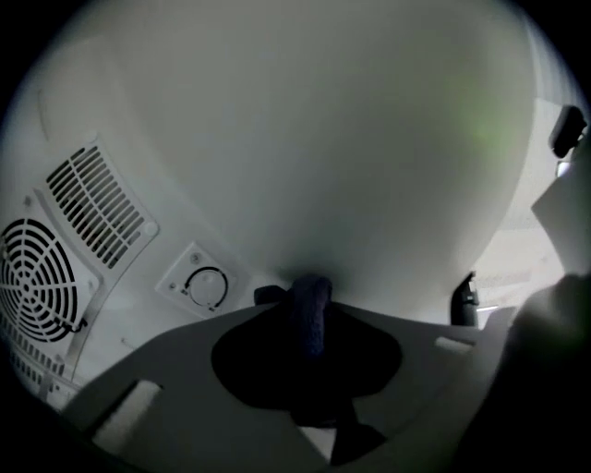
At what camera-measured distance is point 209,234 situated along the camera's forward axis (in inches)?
4.75

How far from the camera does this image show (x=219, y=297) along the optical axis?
0.13m

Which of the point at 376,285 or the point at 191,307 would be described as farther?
the point at 191,307

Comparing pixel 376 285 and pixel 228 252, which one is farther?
pixel 228 252

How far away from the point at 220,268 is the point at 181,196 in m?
0.08

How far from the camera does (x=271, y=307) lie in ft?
0.30

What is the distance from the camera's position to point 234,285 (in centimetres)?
14.2

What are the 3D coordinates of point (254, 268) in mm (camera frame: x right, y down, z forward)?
(-44, 34, 134)

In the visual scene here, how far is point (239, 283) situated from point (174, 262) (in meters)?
0.07

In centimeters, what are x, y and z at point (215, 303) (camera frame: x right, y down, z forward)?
(-8.9, 7.4, 12.8)

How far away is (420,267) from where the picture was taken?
0.200ft

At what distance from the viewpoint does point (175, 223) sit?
9.9 centimetres

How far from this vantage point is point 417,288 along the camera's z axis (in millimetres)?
70

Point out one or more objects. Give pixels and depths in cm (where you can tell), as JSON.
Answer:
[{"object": "dark blue cloth", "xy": [312, 310]}, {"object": "fan grille", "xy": [36, 286]}, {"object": "dial", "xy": [205, 285], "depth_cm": 12.3}]

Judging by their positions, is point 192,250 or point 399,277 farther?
point 192,250

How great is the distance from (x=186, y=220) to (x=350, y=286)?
5.78 inches

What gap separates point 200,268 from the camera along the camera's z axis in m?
0.12

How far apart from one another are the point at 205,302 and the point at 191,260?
1.85 inches
